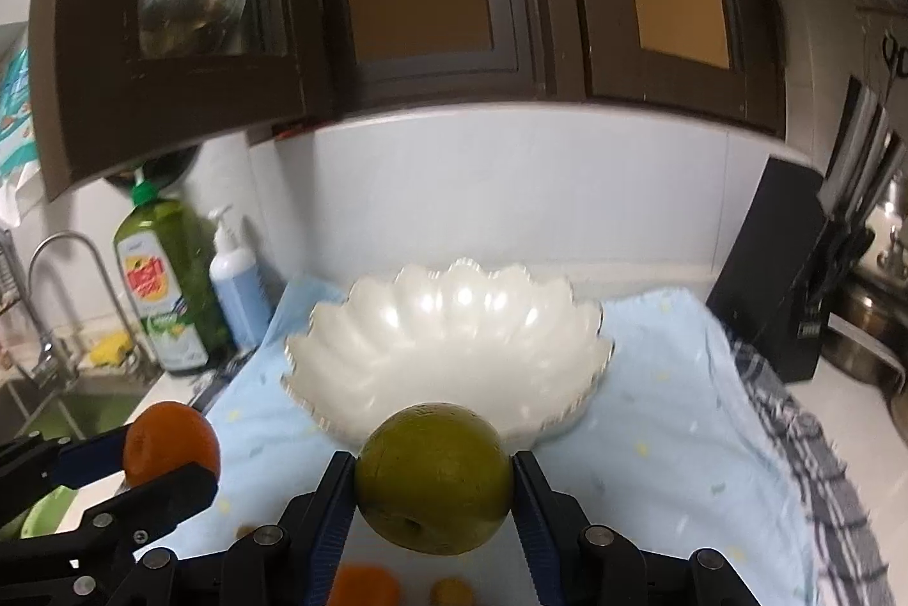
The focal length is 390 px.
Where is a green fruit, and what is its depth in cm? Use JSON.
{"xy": [432, 471], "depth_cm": 9.9}
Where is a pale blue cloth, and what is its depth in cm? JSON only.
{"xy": [670, 457], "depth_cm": 26.6}
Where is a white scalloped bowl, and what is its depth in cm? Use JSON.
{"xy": [503, 344], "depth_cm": 40.6}
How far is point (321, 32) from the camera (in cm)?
33.3
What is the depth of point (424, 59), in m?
0.444
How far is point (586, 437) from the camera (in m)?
0.299
